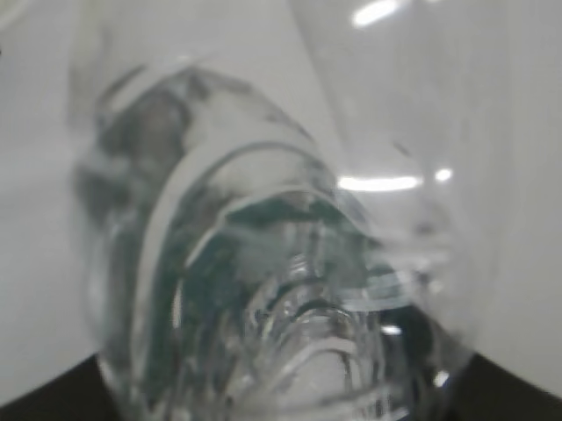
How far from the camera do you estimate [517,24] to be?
384 millimetres

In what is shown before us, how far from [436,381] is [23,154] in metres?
0.29

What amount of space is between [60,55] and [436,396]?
33.9 cm

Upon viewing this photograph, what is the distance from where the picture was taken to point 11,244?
0.27m

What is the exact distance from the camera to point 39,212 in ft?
0.93

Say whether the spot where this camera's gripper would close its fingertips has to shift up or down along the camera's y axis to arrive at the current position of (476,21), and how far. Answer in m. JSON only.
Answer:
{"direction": "up", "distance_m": 0.179}

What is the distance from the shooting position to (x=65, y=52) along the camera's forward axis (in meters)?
0.32

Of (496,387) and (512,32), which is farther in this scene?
(512,32)

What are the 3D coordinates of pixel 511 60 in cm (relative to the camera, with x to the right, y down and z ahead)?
(20.1, -11.8, 38.2)

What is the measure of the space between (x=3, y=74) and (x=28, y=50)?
2.7 centimetres

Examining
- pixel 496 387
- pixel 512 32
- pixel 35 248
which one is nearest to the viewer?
pixel 496 387

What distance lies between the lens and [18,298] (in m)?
0.26

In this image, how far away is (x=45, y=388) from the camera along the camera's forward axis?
0.219 ft

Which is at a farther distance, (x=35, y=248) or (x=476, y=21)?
(x=476, y=21)

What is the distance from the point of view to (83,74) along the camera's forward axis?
31.9 cm

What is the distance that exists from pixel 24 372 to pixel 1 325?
1.23 inches

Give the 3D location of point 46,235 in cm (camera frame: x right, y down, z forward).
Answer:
(-15.5, 2.7, 28.4)

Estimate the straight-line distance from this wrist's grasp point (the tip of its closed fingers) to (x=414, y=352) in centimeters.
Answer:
5.0

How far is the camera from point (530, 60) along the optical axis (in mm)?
381

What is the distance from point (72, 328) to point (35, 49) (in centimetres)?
19.3

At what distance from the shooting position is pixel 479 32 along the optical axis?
15.11 inches

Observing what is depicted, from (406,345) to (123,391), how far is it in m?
0.05

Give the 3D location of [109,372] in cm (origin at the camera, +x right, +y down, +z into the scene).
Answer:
(-2.9, 2.9, 7.2)

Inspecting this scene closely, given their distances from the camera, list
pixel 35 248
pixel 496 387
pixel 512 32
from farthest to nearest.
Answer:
1. pixel 512 32
2. pixel 35 248
3. pixel 496 387

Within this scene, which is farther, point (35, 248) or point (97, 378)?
point (35, 248)

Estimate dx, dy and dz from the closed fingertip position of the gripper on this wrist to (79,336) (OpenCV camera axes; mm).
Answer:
(-133, 68, 166)

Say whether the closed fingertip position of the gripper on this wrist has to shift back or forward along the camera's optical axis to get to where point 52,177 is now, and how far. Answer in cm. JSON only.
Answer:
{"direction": "forward", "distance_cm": 17.4}
